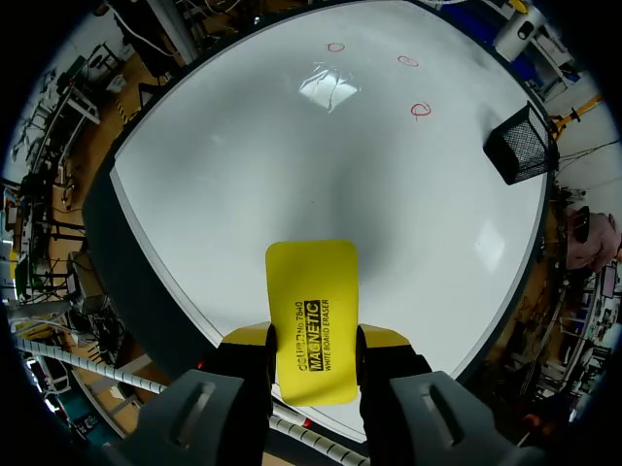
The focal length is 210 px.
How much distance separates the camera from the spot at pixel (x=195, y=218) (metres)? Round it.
Somewhere near 0.19 metres.
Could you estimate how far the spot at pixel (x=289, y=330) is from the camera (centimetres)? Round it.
It's 9 centimetres away.
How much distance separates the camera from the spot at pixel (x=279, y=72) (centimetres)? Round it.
It's about 20 centimetres away.
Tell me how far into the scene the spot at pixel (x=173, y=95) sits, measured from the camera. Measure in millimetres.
The spot at pixel (x=173, y=95) sits about 200 millimetres away.
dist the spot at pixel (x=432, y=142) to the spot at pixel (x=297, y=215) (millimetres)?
It's about 179 millimetres.
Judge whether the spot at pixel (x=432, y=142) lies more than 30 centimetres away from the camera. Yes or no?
No
